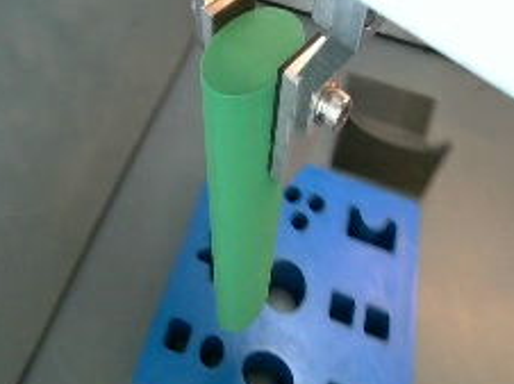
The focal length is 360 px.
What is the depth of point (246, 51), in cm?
12.7
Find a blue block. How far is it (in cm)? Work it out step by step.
Location: (330, 373)
Edges: (153, 321), (412, 333)
Apparent span = sqrt((412 - 153)**2 + (333 - 321)**2) = 259 px
Actual span ~ 23.5 cm
Distance from the camera = focal length * actual span / apparent span = 360 * 23.5 / 259 = 32.7 cm
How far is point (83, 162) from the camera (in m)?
0.41
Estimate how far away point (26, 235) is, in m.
0.36
